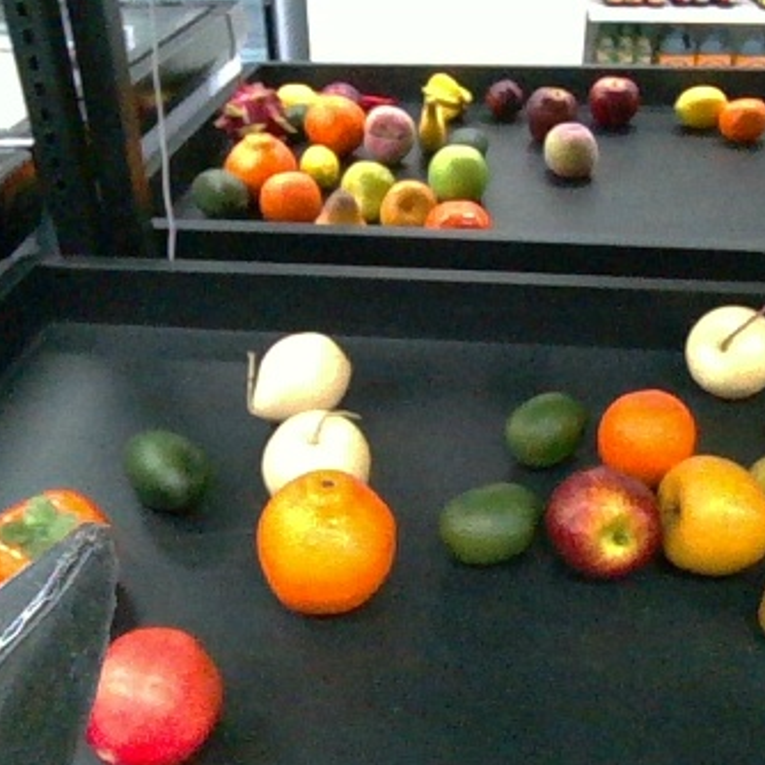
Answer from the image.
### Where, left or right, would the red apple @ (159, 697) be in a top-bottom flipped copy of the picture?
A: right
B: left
B

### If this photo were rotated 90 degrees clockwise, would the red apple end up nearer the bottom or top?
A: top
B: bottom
A

